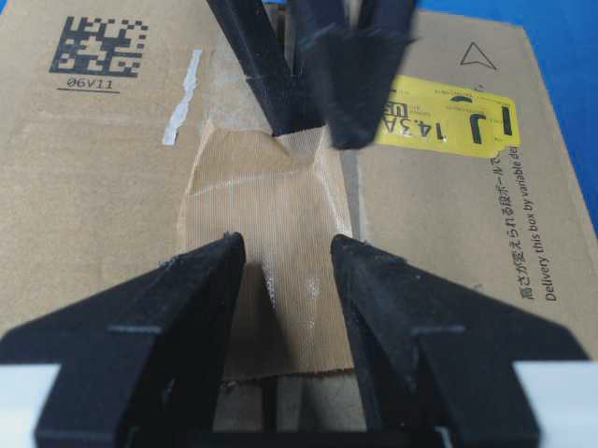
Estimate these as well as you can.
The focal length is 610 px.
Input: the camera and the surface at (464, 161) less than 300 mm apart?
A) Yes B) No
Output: A
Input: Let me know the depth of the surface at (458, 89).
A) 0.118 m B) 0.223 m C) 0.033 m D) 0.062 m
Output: B
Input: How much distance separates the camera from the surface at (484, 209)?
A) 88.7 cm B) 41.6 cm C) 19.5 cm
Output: C
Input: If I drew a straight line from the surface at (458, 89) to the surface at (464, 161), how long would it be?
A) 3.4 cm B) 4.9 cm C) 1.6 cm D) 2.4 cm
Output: A
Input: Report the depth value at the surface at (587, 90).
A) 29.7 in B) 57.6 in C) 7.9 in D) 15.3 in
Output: D
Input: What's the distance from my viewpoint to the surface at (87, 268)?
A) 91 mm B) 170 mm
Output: B
